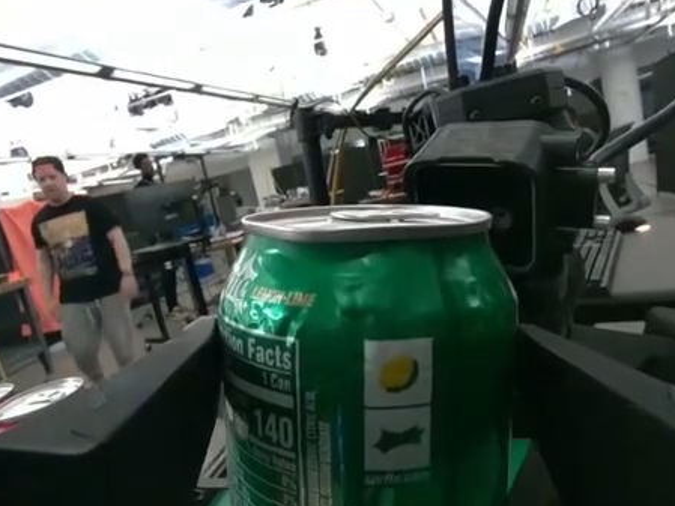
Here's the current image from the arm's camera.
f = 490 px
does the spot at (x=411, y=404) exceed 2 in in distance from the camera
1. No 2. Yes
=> 2.
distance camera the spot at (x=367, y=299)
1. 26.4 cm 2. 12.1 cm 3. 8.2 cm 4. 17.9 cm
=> 3.
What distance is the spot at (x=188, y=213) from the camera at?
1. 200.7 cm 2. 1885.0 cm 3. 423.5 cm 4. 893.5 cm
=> 3.
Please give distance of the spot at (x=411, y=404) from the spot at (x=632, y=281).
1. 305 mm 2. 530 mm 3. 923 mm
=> 3.
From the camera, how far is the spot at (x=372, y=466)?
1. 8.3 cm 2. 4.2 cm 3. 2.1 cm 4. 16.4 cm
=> 1.
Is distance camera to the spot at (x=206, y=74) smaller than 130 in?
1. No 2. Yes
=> 1.
